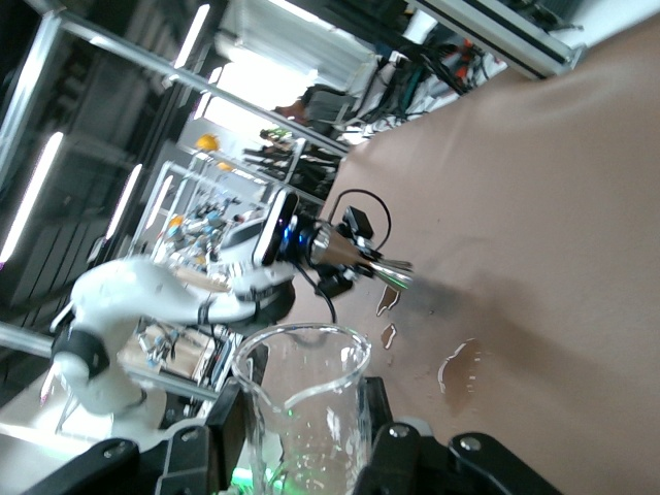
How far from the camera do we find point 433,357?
0.546 m

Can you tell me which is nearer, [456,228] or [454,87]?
[456,228]

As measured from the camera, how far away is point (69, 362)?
661mm

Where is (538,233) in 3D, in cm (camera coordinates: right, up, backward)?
(23.4, 1.8, -45.0)

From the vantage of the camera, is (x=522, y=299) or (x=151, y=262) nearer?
(x=522, y=299)

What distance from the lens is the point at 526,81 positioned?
0.588m

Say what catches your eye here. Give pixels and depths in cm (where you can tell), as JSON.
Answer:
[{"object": "beaker", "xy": [303, 397]}, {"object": "metal cup", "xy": [390, 272], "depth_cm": 49.1}]

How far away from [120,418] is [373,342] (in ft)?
2.016

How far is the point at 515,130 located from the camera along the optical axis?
573 mm

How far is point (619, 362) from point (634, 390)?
24 mm

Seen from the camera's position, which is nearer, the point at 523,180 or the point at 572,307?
the point at 572,307

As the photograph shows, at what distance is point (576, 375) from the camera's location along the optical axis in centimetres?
34.1

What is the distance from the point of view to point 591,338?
34.2 cm

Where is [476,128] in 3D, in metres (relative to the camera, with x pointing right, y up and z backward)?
(0.249, 0.208, -0.685)

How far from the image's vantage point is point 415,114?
3.484 feet

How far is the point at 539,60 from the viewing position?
1.686ft

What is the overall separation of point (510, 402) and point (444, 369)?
12.2cm

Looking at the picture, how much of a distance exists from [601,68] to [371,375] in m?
0.548
